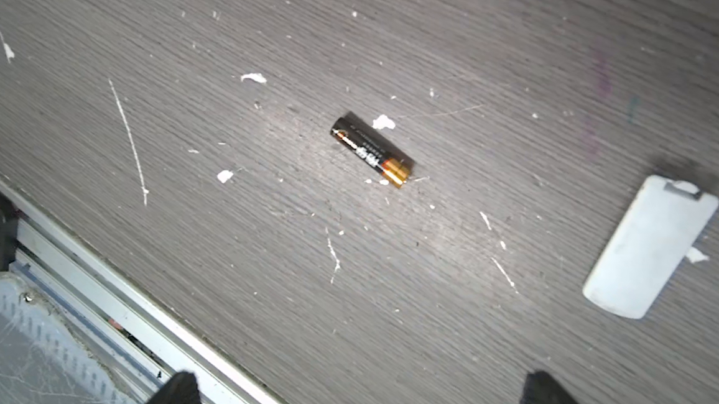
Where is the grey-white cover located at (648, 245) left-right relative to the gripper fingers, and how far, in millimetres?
117 mm to the right
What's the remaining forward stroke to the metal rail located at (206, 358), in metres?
0.142 m
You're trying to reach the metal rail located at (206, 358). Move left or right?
left
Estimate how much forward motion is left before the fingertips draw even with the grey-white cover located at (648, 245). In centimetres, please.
7.2 cm
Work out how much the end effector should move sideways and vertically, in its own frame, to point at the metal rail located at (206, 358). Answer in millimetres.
107 mm to the left, then 166 mm down
